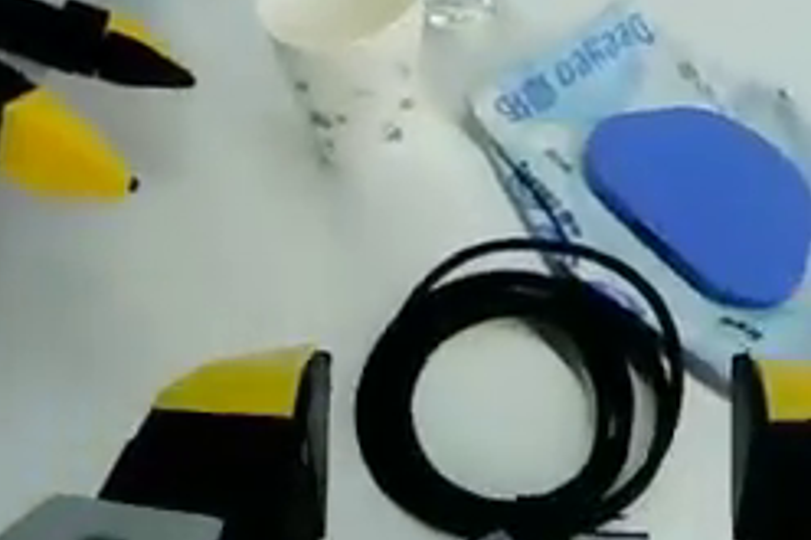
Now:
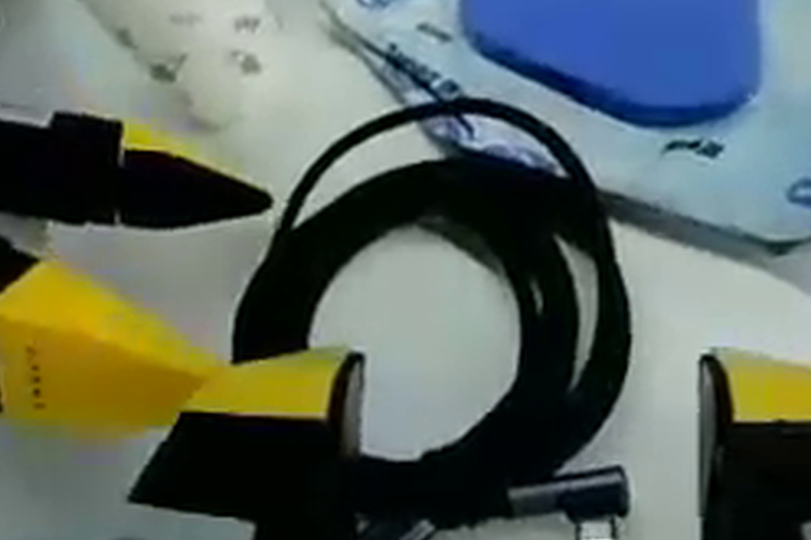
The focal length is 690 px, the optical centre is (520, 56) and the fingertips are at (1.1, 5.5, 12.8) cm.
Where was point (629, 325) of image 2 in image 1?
[669, 444]
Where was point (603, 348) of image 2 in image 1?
[654, 456]
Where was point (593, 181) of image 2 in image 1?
[666, 332]
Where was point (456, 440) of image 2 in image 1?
[540, 493]
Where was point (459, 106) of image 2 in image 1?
[577, 249]
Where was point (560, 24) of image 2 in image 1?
[663, 192]
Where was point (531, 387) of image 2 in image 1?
[591, 475]
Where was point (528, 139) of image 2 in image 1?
[626, 285]
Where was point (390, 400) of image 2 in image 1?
[484, 454]
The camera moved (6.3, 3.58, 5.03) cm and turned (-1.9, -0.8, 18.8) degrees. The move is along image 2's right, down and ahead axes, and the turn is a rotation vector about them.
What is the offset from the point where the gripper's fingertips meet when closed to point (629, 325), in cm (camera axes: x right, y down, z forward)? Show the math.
In image 1: (669, 444)
Lens distortion: too large to triangulate
Depth by eye ~ 14.6 cm
Right of the camera ~ 2.5 cm
Down from the camera ~ 6.1 cm
From the fingertips = (right, down, depth) - fingertips = (2.5, 6.1, 14.6) - (1.1, 5.5, 12.8) = (1.4, 0.6, 1.8) cm
Would the fingertips close on that exact spot? no
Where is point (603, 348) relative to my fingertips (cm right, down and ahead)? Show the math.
In image 1: (654, 456)
Lens distortion: too large to triangulate
Depth by eye ~ 14.2 cm
Right of the camera ~ 1.8 cm
Down from the camera ~ 6.5 cm
From the fingertips = (right, down, depth) - fingertips = (1.8, 6.5, 14.2) - (1.1, 5.5, 12.8) = (0.7, 1.0, 1.4) cm
Would the fingertips close on that exact spot? maybe
